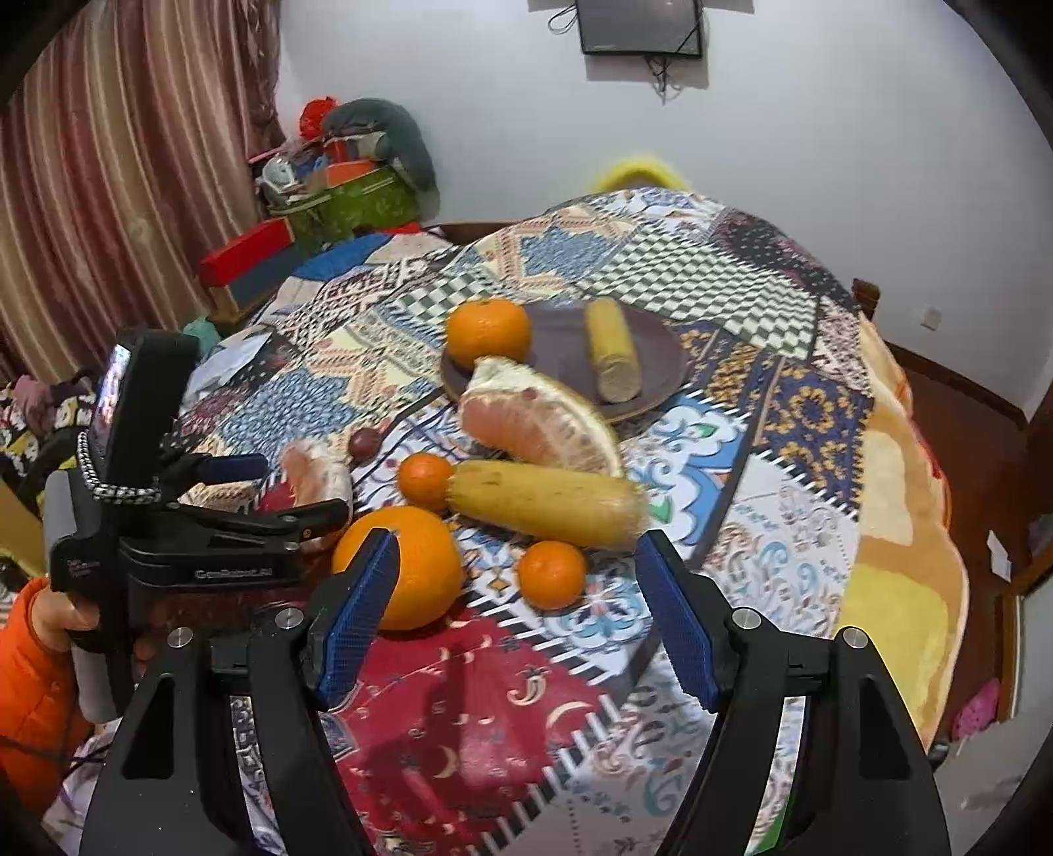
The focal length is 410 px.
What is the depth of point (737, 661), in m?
0.06
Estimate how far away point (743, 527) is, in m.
0.19
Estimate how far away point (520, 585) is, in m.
0.18
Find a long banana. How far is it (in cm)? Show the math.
Pixel: (547, 504)
Opposite edges: (541, 539), (553, 468)
Span in the image = √((553 − 541)² + (539 − 468)²) = 72 px
Physical span ≈ 3.4 cm
Distance from the camera = focal length × physical span ÷ span in the image = 410 × 3.4 ÷ 72 = 19.4 cm
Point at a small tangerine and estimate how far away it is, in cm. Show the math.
Pixel: (551, 573)
Opposite edges: (516, 576), (586, 576)
Span in the image = 586 − 516 = 70 px
Physical span ≈ 3.2 cm
Distance from the camera = focal length × physical span ÷ span in the image = 410 × 3.2 ÷ 70 = 18.7 cm
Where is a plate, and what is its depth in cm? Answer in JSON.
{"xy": [659, 369], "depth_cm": 28.7}
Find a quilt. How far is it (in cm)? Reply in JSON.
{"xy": [461, 725], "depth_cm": 13.6}
